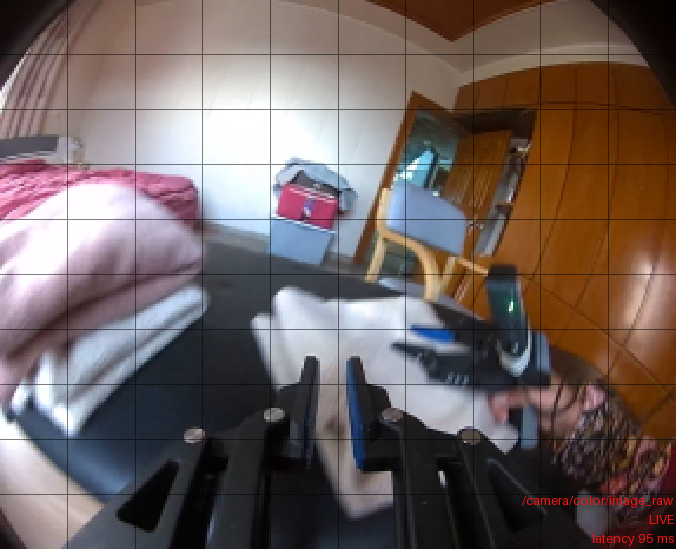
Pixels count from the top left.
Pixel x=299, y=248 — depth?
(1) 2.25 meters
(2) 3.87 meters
(1) 2.25 meters
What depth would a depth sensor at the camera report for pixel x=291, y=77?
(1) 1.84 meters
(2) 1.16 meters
(1) 1.84 meters
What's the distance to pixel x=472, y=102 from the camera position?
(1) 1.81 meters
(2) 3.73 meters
(1) 1.81 meters
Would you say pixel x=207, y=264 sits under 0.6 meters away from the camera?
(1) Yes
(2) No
(1) Yes
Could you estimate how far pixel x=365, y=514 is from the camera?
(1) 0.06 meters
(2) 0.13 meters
(2) 0.13 meters
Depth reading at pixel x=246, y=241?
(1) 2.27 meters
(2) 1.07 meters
(1) 2.27 meters
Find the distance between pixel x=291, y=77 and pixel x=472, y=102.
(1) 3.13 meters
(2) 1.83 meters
(2) 1.83 meters
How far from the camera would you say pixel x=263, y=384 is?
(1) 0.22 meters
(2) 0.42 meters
(1) 0.22 meters
